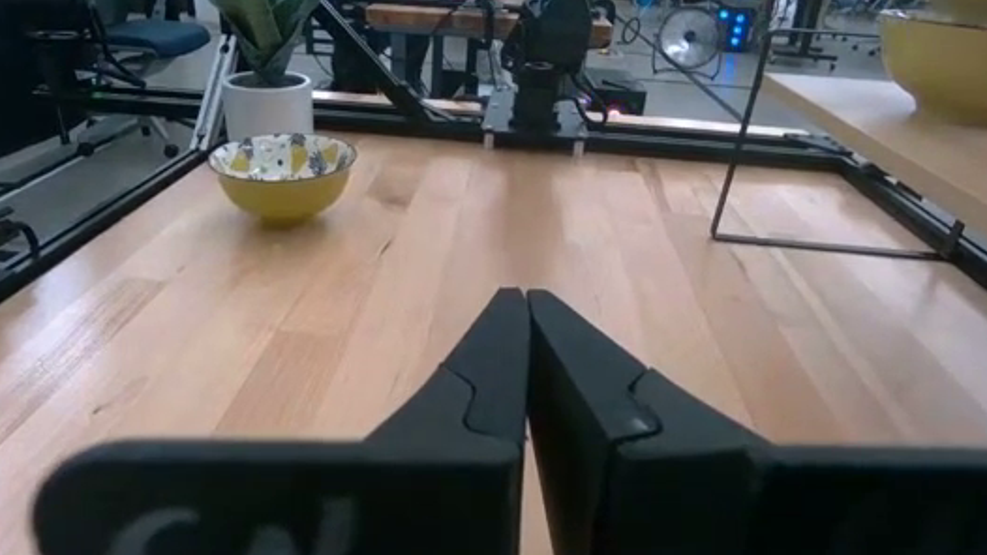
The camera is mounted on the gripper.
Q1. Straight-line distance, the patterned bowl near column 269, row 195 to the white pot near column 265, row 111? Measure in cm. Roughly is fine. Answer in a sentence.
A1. I'd say 19 centimetres.

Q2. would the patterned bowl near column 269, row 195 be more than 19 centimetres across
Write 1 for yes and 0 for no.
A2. 0

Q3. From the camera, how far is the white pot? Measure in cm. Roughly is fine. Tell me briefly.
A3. About 65 centimetres.

